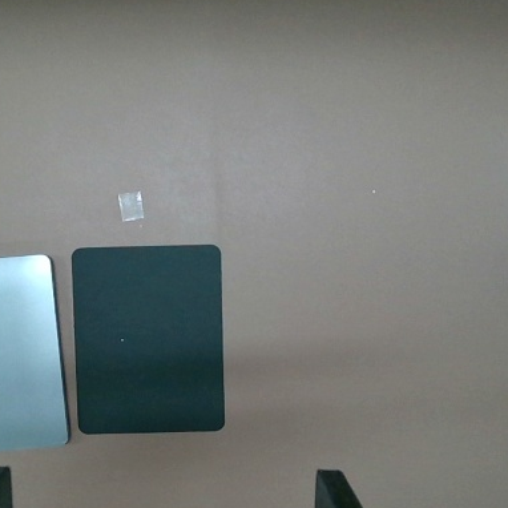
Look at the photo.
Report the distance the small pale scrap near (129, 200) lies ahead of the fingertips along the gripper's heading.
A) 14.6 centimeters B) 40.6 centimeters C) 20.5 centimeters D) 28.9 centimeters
B)
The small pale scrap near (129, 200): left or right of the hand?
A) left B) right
A)
